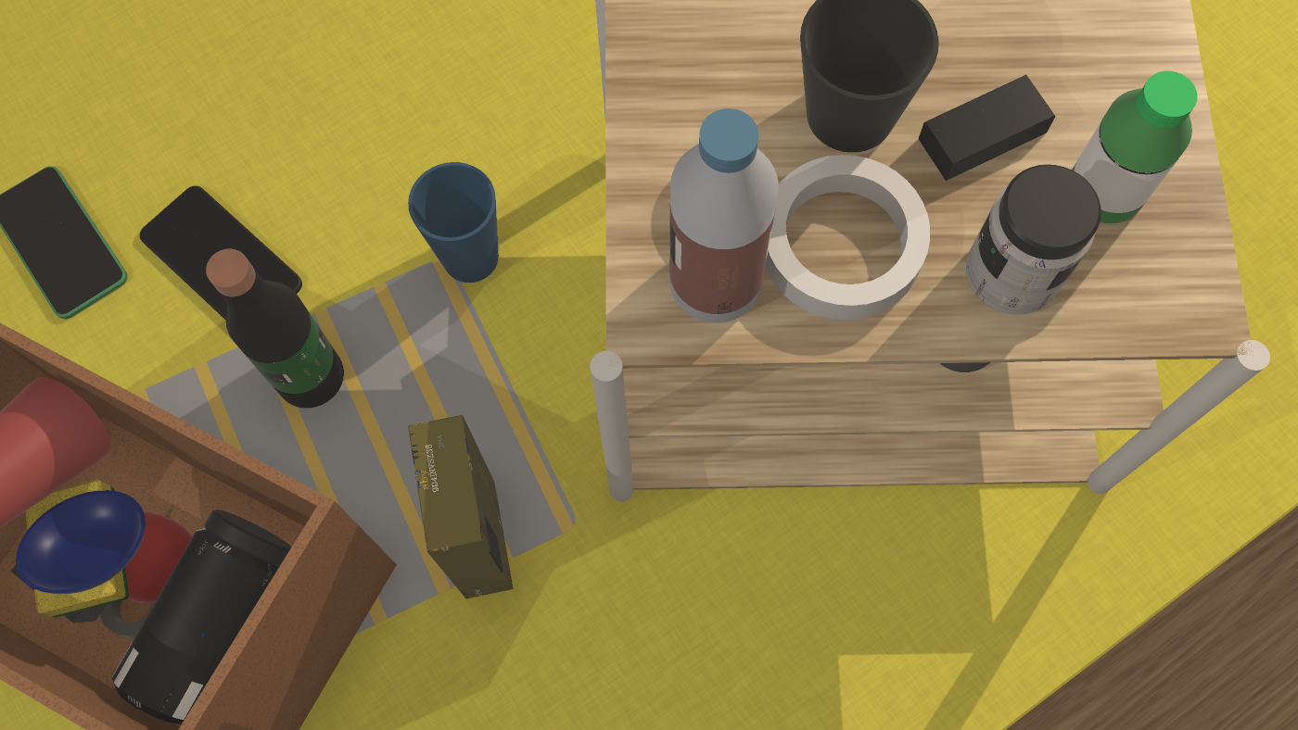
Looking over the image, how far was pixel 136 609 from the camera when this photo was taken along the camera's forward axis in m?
1.086

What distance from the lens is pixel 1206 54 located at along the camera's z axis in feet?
4.118

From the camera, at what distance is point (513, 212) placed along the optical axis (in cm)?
120.7

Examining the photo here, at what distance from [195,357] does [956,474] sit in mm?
666

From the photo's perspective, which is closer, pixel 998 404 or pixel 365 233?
pixel 998 404

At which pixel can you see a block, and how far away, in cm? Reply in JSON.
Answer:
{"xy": [986, 127], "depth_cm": 85.3}

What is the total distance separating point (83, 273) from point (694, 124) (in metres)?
0.618

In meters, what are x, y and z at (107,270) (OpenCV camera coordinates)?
(-0.484, -0.085, 1.183)

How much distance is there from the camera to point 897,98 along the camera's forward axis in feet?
2.603

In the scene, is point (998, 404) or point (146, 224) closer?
point (998, 404)

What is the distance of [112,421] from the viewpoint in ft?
3.671

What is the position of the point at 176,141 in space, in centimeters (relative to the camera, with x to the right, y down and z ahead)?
(-44.1, -20.9, 123.6)

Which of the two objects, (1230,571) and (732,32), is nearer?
(732,32)

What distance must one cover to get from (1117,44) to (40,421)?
795mm

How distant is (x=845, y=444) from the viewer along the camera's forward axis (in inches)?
44.26

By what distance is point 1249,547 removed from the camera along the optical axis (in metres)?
1.835

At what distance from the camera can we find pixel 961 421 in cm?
97.0

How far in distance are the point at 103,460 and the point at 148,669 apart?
257mm
